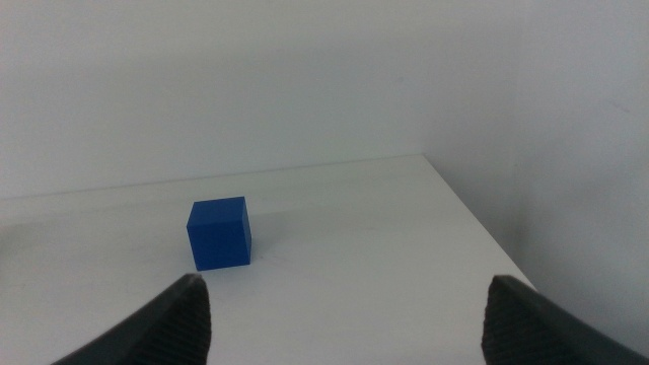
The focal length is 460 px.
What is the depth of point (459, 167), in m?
0.699
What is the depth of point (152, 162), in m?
0.652
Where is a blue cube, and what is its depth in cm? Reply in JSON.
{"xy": [217, 223], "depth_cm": 42.8}
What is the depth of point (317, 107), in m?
0.637
